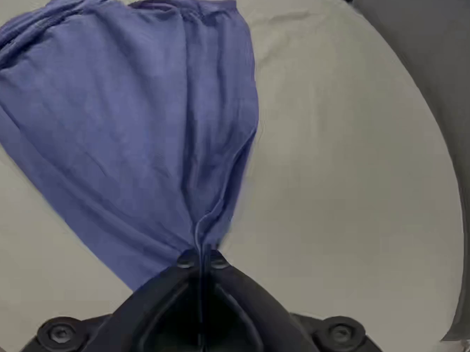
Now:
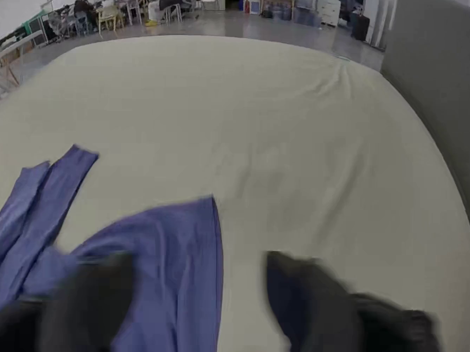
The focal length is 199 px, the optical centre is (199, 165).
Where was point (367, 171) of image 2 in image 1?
[318, 17]
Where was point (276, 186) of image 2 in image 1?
out of view
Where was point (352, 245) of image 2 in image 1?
[305, 32]
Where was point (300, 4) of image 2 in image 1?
out of view
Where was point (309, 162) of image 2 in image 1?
out of view
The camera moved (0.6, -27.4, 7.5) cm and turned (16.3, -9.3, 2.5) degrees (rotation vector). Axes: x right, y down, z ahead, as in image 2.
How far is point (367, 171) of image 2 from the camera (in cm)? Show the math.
Match in image 1: (318, 17)
Lens distortion: too large to triangulate
Depth ≈ 29.3 cm
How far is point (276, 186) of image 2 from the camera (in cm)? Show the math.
Match in image 1: out of view, so can't triangulate
Depth ≈ 28.8 cm
